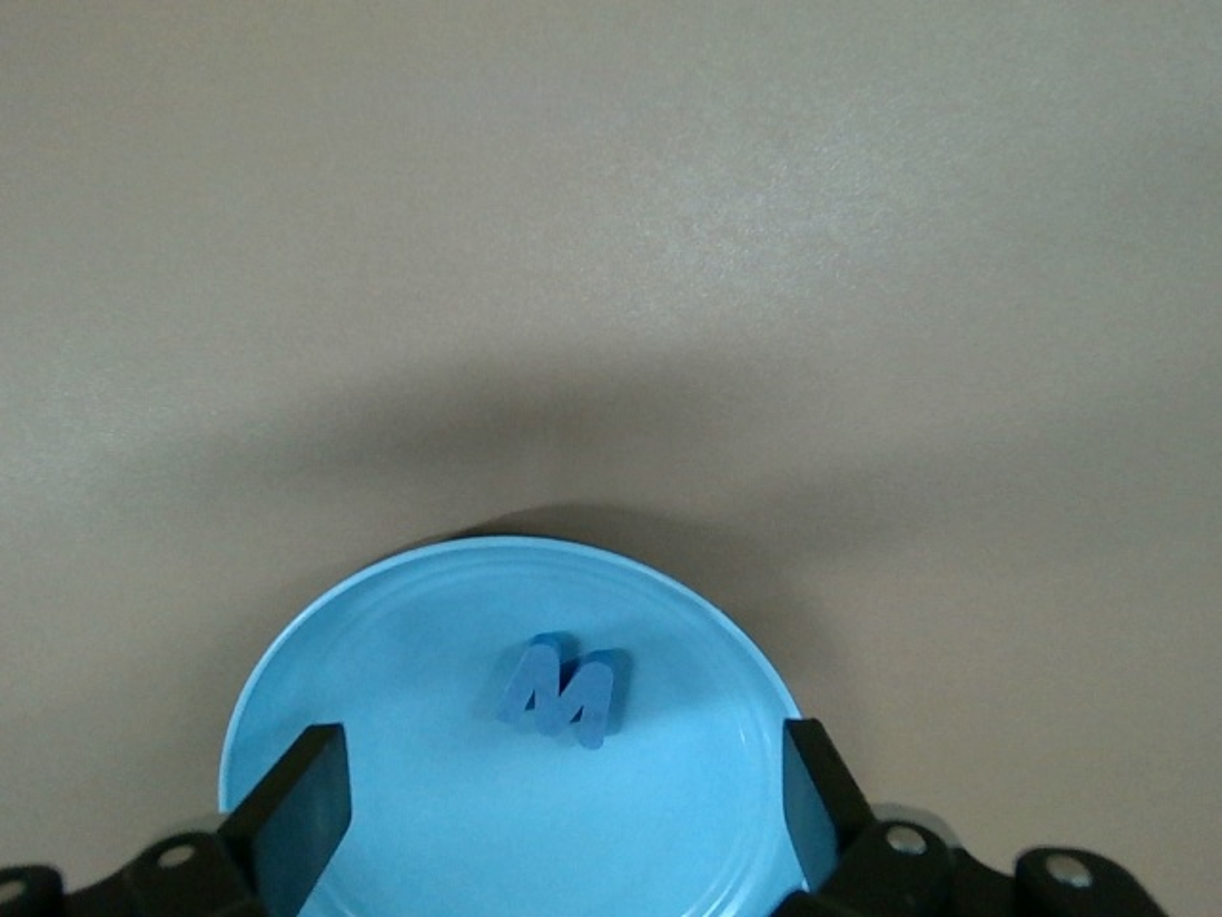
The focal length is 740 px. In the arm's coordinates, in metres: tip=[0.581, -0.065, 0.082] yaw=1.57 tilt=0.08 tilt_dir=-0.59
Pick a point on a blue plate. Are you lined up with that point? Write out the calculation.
Blue plate: at (482, 816)
Going straight down, the gripper lands at: (590, 596)
Gap right in the picture ≈ -0.040 m
Gap up in the picture ≈ -0.084 m
Picture right, in the arm's axes = (cos(yaw), sin(yaw)) = (cos(1.57), sin(1.57)) = (0.001, 1.000)
Picture up, in the arm's axes = (-sin(yaw), cos(yaw)) = (-1.000, 0.001)
Move = gap right × picture right + gap up × picture up = -0.040 × (0.001, 1.000) + (-0.084) × (-1.000, 0.001) = (0.084, -0.040) m
Target = tip + move = (0.581, -0.065) + (0.084, -0.040) = (0.665, -0.105) m
Distance to move = √(0.084² + (-0.040)²) = 0.093 m
Lined up (within 0.02 m)? 0.093 ≥ 0.02, so no
